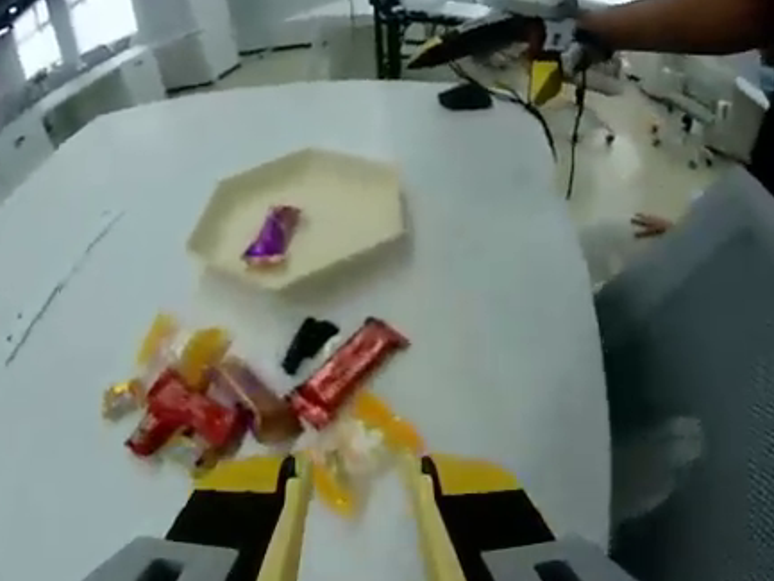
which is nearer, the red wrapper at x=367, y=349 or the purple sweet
the red wrapper
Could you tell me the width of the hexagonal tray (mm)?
about 215 mm
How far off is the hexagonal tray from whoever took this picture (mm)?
about 399 mm
